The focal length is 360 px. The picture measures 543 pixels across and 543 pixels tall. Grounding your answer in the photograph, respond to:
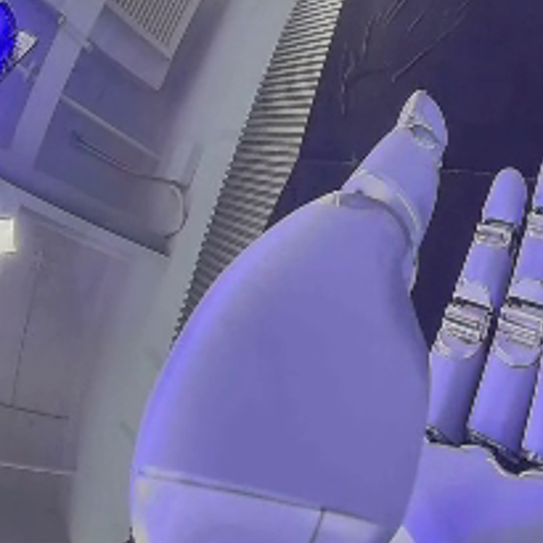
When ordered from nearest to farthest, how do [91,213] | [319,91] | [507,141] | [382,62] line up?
[507,141] < [382,62] < [319,91] < [91,213]

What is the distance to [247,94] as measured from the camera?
184.7cm

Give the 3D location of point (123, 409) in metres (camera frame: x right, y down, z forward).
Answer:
(-0.811, 0.575, 1.859)

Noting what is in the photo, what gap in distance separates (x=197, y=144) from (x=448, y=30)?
1.390 m

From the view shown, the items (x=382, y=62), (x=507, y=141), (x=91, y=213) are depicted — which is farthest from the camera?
(x=91, y=213)

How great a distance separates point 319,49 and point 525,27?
2.921 feet

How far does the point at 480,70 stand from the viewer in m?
0.726

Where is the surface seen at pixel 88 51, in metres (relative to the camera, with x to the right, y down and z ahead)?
(-0.976, -0.835, 1.632)

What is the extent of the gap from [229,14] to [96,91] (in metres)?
0.793

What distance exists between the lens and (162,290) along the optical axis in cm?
188.2

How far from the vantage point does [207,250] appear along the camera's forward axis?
1.698 metres

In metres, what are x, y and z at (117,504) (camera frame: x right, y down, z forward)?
(-0.881, 0.982, 1.790)

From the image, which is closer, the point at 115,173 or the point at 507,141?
the point at 507,141

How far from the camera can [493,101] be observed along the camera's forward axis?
682mm

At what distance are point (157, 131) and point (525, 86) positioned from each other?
1779mm

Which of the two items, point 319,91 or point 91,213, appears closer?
point 319,91

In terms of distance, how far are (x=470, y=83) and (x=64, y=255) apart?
1873 millimetres

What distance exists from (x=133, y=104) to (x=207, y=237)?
2.411 ft

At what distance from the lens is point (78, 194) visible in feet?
5.874

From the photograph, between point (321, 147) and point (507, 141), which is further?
point (321, 147)

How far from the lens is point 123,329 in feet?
6.301

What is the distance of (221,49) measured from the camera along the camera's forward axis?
187.5 centimetres

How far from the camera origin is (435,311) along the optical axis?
69.4 centimetres
